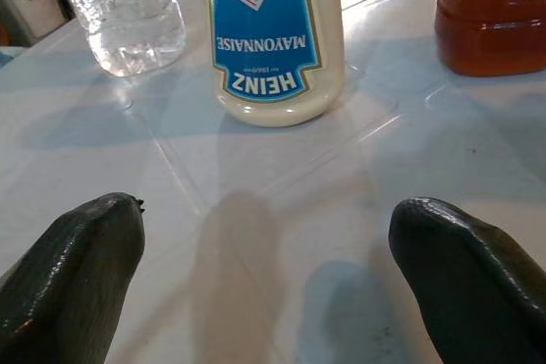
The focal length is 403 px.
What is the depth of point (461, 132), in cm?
15.9
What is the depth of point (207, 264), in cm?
13.4
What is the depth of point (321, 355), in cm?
10.5
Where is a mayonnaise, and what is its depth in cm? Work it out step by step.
Location: (272, 34)
Opposite edges: (211, 44), (341, 34)
Size in pixels = √((341 − 211)² + (44 − 34)²) = 130 px
True size ≈ 5.2 cm
Distance = focal length × true size ÷ size in pixels = 403 × 5.2 ÷ 130 = 16.1 cm
